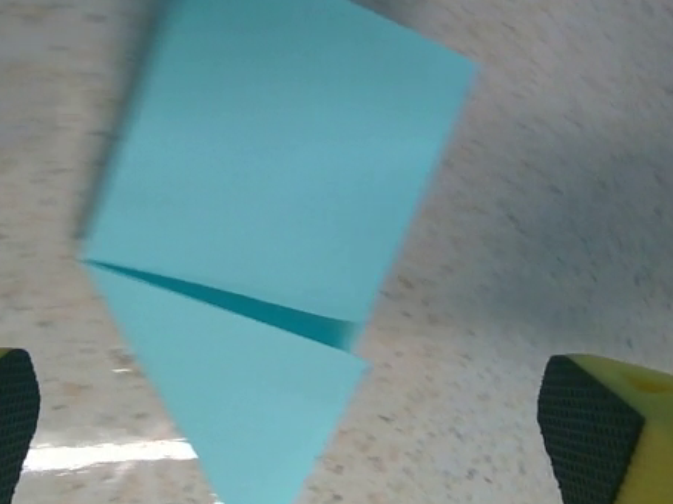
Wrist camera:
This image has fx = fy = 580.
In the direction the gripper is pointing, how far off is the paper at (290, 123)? Approx. 0.091 meters.
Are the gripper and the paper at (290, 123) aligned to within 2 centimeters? yes
